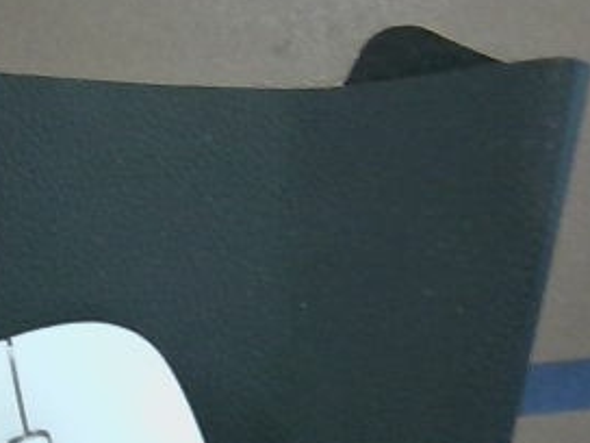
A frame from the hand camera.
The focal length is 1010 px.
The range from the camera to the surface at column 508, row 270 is 19.9 centimetres.
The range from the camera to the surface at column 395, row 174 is 20.3 centimetres.
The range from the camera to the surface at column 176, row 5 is 21.1 centimetres.
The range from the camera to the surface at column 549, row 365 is 20.1 centimetres.
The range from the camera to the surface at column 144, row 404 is 17.8 centimetres.
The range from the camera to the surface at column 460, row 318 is 19.6 centimetres.
